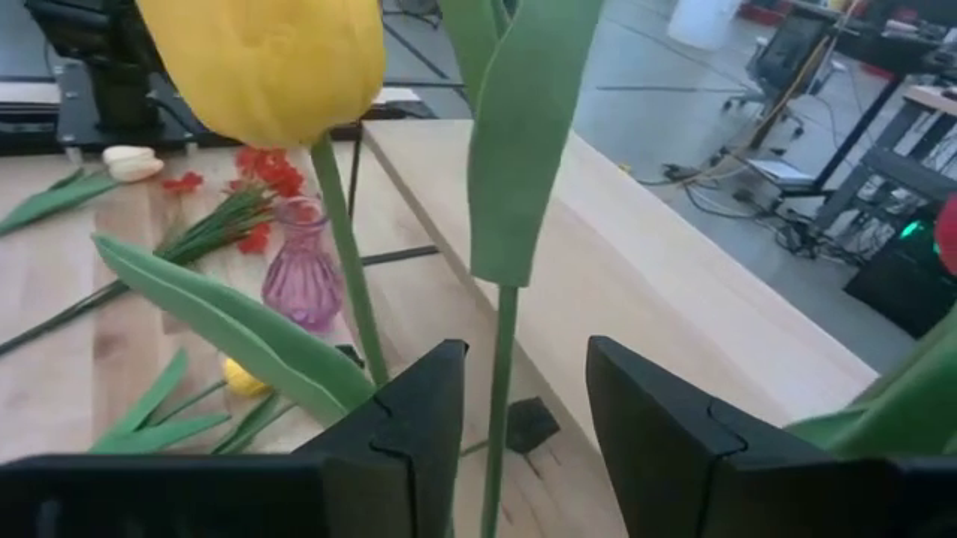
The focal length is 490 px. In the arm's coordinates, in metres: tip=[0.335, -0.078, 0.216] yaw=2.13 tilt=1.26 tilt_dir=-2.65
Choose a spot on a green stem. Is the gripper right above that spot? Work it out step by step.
Green stem: at (323, 157)
Where the gripper would land: below the image
Error right in the image ≈ -0.049 m
Error up in the image ≈ 0.009 m
Image right, in the arm's axes = (cos(yaw), sin(yaw)) = (cos(2.13), sin(2.13)) = (-0.531, 0.848)
Image up, in the arm's axes = (-sin(yaw), cos(yaw)) = (-0.848, -0.531)
Move = error right * image right + error up * image up = -0.049 * (-0.531, 0.848) + 0.009 * (-0.848, -0.531) = (0.018, -0.046) m
Goal = tip + move = (0.335, -0.078) + (0.018, -0.046) = (0.353, -0.124) m
Distance to move = sqrt(0.018^2 + (-0.046)^2) = 0.049 m
Lined up (within 0.02 m)? 0.049 >= 0.02, so no
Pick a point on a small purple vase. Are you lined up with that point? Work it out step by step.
Small purple vase: at (304, 278)
Where the gripper would land: below the image
Error right in the image ≈ -0.105 m
Error up in the image ≈ 0.202 m
Image right, in the arm's axes = (cos(yaw), sin(yaw)) = (cos(2.13), sin(2.13)) = (-0.531, 0.848)
Image up, in the arm's axes = (-sin(yaw), cos(yaw)) = (-0.848, -0.531)
Move = error right * image right + error up * image up = -0.105 * (-0.531, 0.848) + 0.202 * (-0.848, -0.531) = (-0.116, -0.196) m
Goal = tip + move = (0.335, -0.078) + (-0.116, -0.196) = (0.219, -0.274) m
Distance to move = sqrt((-0.116)^2 + (-0.196)^2) = 0.228 m
Lined up (within 0.02 m)? 0.228 >= 0.02, so no
